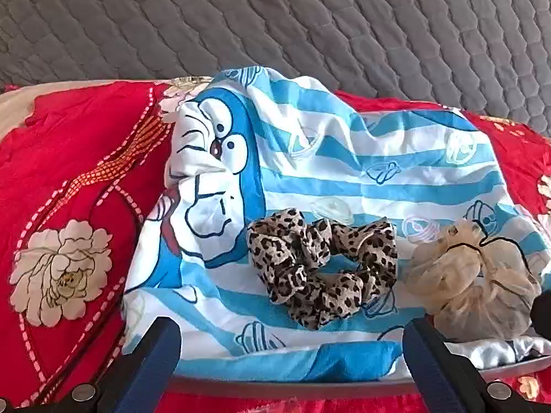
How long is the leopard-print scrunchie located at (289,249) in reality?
about 3.5 inches
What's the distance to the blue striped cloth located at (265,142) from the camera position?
about 11.2 inches
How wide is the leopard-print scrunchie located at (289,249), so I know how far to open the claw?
about 2.5 inches
